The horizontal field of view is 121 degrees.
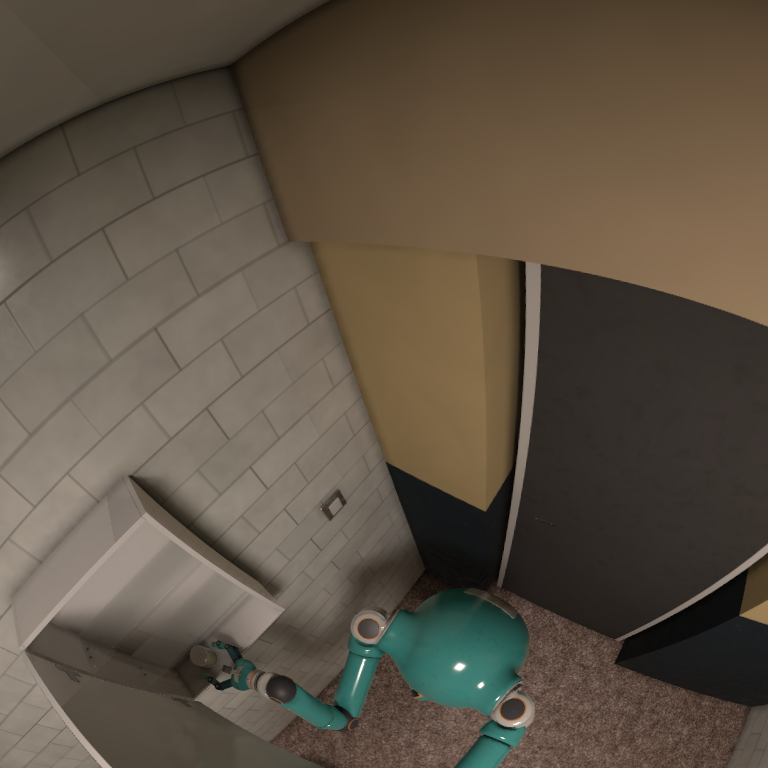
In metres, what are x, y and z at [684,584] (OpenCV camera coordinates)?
(1.005, 0.671, 0.786)

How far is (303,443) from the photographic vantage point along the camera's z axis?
3.024 ft

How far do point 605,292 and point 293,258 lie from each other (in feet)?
2.027

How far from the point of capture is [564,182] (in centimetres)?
31.8

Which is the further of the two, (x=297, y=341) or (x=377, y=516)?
(x=377, y=516)

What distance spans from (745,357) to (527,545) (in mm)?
1132

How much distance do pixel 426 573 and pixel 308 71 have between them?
2.312 m

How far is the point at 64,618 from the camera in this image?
1.447 feet

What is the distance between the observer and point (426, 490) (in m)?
1.200

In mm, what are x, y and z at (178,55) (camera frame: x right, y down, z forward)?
(-290, -463, 302)

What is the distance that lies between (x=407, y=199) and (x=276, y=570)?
1.035 meters

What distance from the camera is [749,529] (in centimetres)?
52.1

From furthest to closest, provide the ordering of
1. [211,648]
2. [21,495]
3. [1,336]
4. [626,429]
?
[211,648] > [626,429] > [21,495] > [1,336]

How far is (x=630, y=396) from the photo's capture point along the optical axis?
0.615 metres

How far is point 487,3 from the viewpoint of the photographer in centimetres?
21.4

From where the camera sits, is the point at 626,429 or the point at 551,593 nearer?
the point at 626,429

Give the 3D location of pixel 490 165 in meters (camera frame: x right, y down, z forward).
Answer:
(0.125, -0.255, 0.360)

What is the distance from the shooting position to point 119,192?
1.357 ft

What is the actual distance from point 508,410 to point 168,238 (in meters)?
0.832

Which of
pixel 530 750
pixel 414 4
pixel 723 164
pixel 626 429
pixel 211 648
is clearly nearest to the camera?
pixel 723 164

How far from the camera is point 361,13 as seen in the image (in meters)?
0.286

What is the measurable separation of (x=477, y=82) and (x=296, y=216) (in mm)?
438

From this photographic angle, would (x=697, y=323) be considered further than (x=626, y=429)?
No
